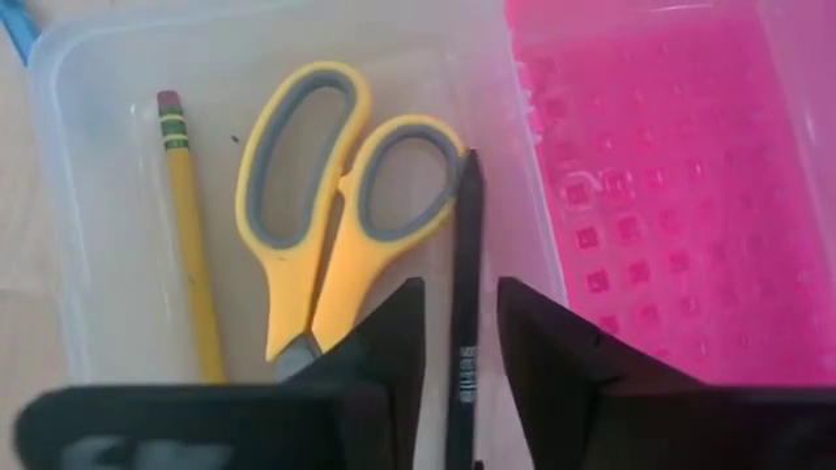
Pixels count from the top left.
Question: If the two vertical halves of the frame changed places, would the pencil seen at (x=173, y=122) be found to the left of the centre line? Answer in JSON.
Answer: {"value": "no"}

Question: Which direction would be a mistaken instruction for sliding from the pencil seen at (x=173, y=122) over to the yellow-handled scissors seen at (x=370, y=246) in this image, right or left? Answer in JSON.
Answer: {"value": "left"}

